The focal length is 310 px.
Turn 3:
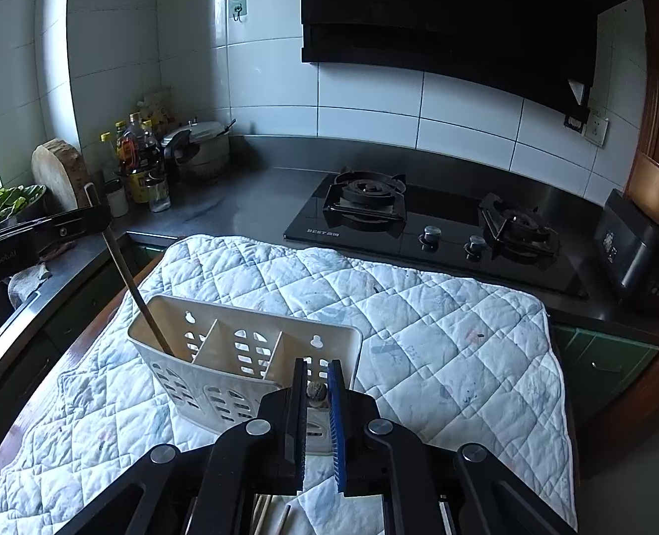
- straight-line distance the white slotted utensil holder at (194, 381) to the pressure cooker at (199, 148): 832 mm.
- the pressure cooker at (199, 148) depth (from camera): 842 mm.
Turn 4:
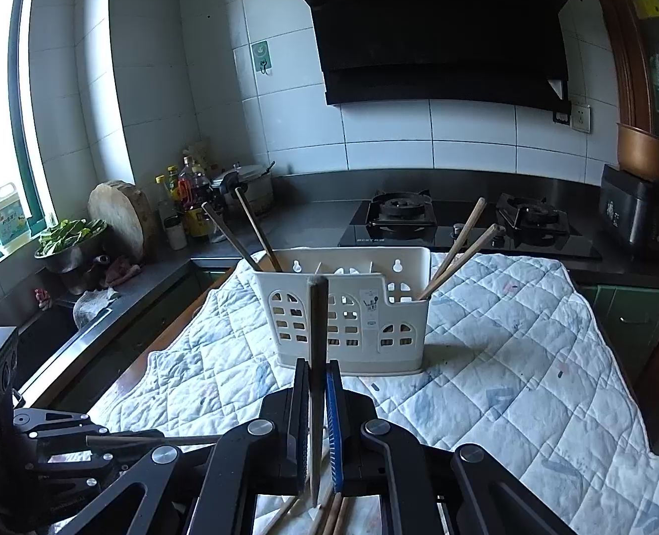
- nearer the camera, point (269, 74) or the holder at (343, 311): The holder at (343, 311).
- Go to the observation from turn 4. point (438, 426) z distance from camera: 277 mm.
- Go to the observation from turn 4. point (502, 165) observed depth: 966 mm.
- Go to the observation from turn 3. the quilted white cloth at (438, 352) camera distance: 392 mm.
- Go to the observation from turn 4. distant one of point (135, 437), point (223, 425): Point (223, 425).
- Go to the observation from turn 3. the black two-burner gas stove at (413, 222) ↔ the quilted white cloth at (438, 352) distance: 415 mm.
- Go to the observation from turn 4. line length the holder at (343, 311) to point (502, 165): 998 mm.
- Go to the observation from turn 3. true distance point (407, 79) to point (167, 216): 803 mm.
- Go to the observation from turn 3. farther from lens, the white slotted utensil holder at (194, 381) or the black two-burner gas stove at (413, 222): The black two-burner gas stove.
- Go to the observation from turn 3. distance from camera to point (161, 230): 687 mm.
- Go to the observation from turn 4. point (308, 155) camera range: 1160 mm.
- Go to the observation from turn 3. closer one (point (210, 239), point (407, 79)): Point (210, 239).
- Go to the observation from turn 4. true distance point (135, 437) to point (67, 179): 1171 mm.
